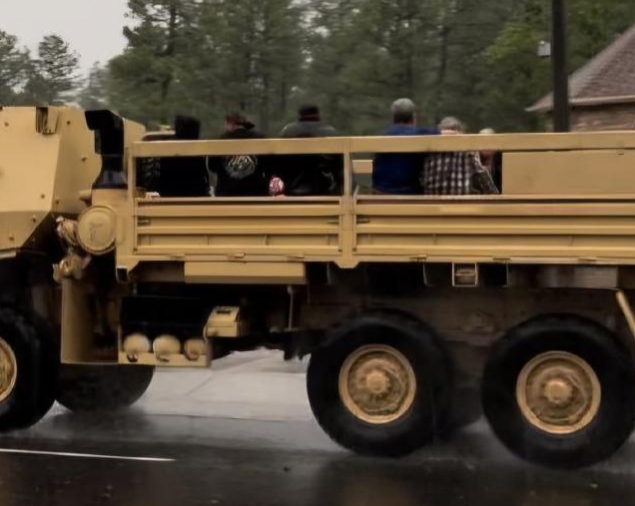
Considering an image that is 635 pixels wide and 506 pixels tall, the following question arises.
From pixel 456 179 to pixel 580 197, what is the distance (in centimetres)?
99

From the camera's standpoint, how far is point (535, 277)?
8.87 meters

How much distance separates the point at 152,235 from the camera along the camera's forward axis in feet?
31.2

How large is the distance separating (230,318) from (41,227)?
2.05m

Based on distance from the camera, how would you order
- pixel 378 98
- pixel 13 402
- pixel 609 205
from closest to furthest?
1. pixel 609 205
2. pixel 13 402
3. pixel 378 98

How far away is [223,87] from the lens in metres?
32.1

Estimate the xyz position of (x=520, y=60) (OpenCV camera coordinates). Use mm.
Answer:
(5672, -5385, 32436)

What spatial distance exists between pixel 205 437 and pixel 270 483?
200cm

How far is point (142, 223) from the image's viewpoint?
956 cm

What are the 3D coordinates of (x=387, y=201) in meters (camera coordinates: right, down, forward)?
(0.55, -0.41, 9.02)

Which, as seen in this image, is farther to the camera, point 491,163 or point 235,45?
point 235,45

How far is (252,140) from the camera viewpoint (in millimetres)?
9359

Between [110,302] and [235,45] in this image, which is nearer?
[110,302]

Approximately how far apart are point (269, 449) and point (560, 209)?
3.11m

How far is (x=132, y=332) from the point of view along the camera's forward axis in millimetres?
9902

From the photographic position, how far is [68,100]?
34387 mm

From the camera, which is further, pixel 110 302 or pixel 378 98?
pixel 378 98

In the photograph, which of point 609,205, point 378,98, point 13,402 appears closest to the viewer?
point 609,205

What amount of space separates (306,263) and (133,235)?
150cm

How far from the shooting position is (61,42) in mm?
34420

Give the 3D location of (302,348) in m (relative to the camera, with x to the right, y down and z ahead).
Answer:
(-0.13, 0.82, 9.84)

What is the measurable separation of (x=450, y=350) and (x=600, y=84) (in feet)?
50.3

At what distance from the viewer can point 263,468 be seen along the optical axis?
8.80m
